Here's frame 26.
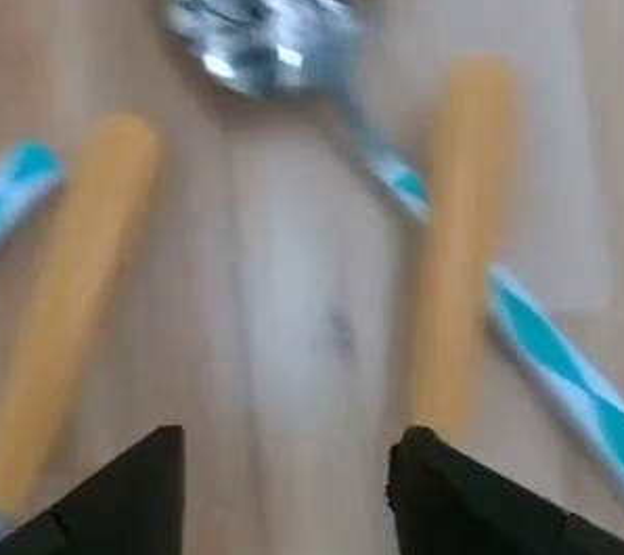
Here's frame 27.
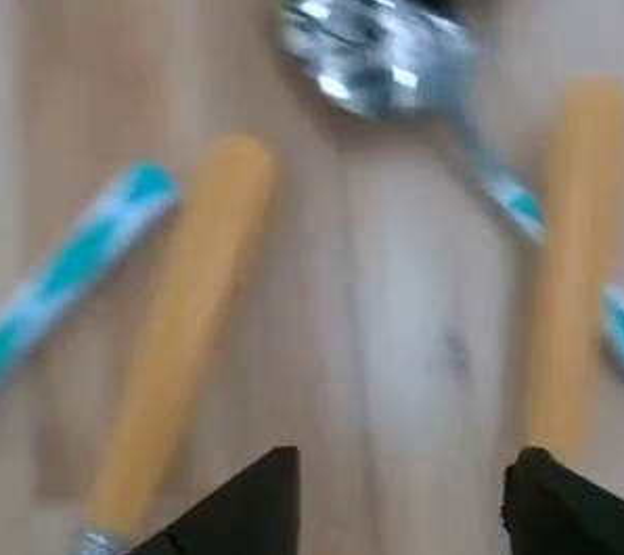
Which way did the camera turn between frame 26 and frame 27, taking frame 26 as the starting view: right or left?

left

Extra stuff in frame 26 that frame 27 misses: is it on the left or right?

right

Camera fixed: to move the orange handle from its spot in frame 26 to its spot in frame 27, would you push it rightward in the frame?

yes

